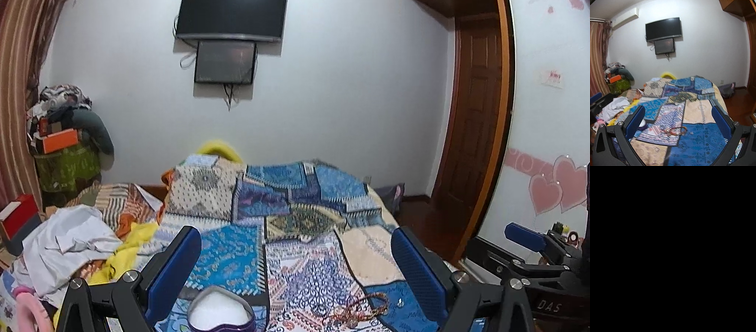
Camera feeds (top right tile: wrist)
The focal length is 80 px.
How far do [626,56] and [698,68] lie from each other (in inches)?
67.95

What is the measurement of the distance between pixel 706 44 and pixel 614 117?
189.5cm

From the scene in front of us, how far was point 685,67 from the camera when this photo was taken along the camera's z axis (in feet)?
5.229

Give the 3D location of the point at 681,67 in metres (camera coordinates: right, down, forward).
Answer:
(0.179, -0.313, 1.609)

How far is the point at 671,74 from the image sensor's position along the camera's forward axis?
1.683 meters

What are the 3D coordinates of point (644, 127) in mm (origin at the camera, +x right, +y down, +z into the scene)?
(-145, 218, 329)

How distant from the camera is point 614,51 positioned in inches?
64.26

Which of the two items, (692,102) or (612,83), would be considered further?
(612,83)

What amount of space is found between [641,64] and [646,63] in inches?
5.80

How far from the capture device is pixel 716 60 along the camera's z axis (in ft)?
4.737

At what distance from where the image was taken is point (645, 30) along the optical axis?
133.6cm

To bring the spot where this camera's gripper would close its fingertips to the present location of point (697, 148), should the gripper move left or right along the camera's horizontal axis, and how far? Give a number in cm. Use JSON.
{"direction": "right", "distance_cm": 6.6}

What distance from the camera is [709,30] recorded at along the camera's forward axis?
123.9 centimetres

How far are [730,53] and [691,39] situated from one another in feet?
3.043

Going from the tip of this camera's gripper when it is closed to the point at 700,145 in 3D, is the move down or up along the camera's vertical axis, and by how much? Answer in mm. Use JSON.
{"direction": "down", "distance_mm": 173}

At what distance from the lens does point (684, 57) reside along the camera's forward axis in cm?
152.1

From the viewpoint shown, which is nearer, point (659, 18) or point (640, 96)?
point (640, 96)

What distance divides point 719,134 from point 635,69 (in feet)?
6.382

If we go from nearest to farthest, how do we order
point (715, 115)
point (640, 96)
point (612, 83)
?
point (715, 115)
point (640, 96)
point (612, 83)

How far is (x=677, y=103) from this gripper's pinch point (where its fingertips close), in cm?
41.4

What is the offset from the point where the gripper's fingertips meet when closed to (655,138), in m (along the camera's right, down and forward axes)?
(-0.078, 0.175, 0.116)

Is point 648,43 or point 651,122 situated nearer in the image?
point 651,122

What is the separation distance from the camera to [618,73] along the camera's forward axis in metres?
1.448

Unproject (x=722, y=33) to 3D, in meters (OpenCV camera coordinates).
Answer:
(1.040, -1.076, 1.206)

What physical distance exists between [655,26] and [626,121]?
174.1 cm

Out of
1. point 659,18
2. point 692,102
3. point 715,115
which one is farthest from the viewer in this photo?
point 659,18

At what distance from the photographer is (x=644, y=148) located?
7.54 inches
